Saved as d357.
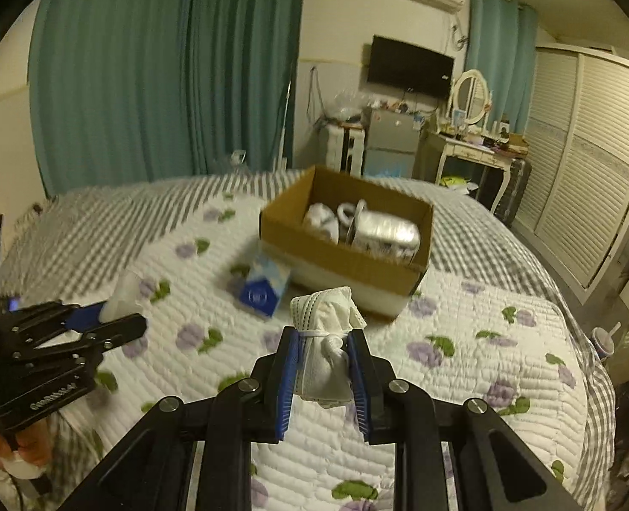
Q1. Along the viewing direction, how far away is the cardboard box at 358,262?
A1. Measured from the camera, the cardboard box at 358,262 is 0.292m away.

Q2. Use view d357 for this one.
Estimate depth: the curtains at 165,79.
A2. The curtains at 165,79 sit 1.303m from the camera.

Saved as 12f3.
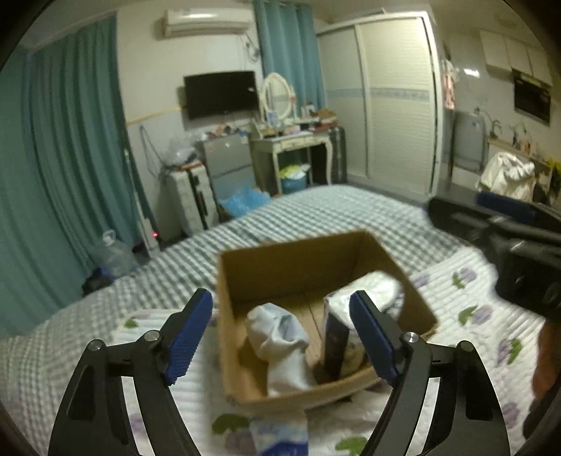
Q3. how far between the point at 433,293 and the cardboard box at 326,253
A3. The segment joining the point at 433,293 and the cardboard box at 326,253 has a length of 0.211m.

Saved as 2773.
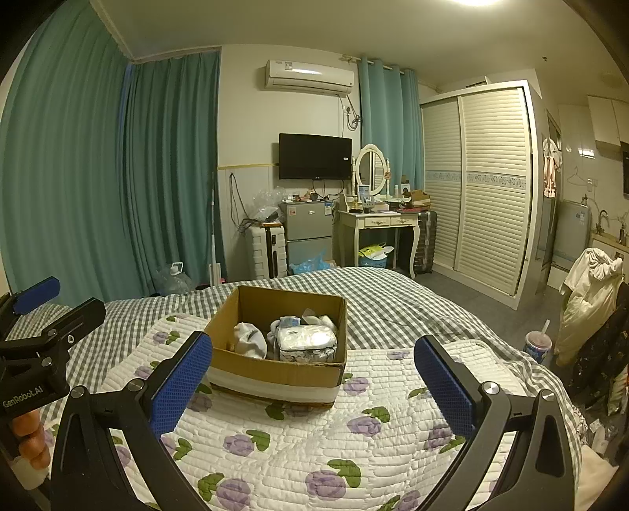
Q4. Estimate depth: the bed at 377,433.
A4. Relative to the camera, the bed at 377,433 sits at a depth of 0.255m.

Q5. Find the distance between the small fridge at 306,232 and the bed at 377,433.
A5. The small fridge at 306,232 and the bed at 377,433 are 1.719m apart.

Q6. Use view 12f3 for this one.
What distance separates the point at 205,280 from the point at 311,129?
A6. Between the point at 205,280 and the point at 311,129, the distance is 1.954m.

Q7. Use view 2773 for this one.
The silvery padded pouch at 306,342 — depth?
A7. From the look of it, the silvery padded pouch at 306,342 is 0.314m from the camera.

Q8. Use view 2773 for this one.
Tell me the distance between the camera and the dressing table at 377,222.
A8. The range from the camera to the dressing table at 377,222 is 2.046m.

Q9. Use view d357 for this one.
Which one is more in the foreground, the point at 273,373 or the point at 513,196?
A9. Between the point at 513,196 and the point at 273,373, the nearer to the camera turns out to be the point at 273,373.

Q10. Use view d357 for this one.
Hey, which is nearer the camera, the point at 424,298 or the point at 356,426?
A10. When the point at 424,298 and the point at 356,426 are compared by distance to the camera, the closer is the point at 356,426.

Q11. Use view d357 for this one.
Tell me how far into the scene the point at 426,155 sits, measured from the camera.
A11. The camera sees the point at 426,155 at a depth of 1.896m.

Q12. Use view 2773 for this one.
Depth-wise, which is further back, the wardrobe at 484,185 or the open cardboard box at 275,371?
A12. Comparing how far the wardrobe at 484,185 and the open cardboard box at 275,371 are from the camera, the farther is the wardrobe.

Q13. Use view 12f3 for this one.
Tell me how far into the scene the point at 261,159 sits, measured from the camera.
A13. The camera sees the point at 261,159 at a depth of 1.936m.

